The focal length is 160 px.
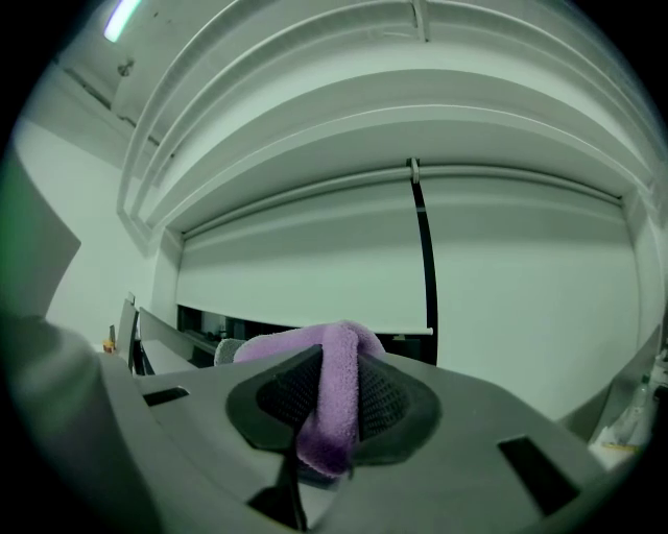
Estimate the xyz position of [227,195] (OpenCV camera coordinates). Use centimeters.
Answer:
(-61.3, -40.8, 72.8)

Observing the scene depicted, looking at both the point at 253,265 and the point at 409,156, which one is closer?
the point at 409,156

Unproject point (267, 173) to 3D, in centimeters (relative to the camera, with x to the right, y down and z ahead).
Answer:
(-31.4, -43.1, 61.8)

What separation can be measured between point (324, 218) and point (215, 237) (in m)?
0.830

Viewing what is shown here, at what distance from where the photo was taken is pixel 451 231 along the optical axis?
482mm

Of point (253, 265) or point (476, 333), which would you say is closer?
point (476, 333)

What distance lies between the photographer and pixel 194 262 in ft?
3.202

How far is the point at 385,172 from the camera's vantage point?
0.568 meters

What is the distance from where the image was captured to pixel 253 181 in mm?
658

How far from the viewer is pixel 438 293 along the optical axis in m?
0.460

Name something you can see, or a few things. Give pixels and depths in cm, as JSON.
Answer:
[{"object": "cloth", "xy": [336, 391], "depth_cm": 8.6}]

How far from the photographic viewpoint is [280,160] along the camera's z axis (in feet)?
1.814

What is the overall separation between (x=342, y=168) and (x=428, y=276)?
0.547 m

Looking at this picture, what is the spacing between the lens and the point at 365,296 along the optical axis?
0.535 meters

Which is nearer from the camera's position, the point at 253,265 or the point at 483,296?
the point at 483,296

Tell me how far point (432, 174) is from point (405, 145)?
6.40 inches

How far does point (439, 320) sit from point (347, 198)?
1.919 feet

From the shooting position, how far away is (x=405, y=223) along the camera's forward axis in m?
0.544
